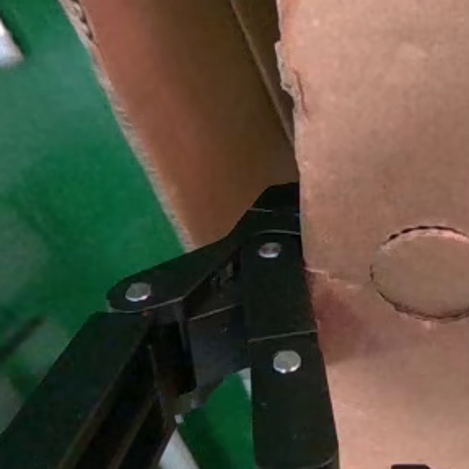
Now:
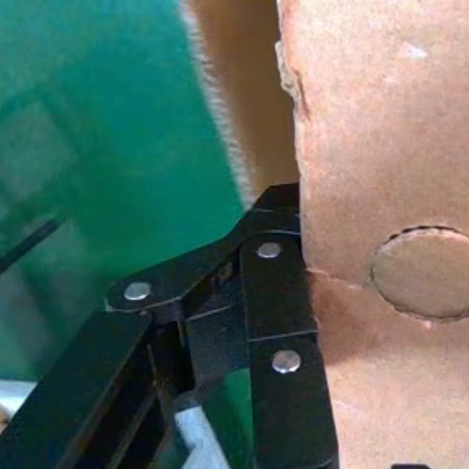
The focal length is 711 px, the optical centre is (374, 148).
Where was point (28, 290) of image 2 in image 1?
[17, 393]
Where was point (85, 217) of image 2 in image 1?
[65, 311]
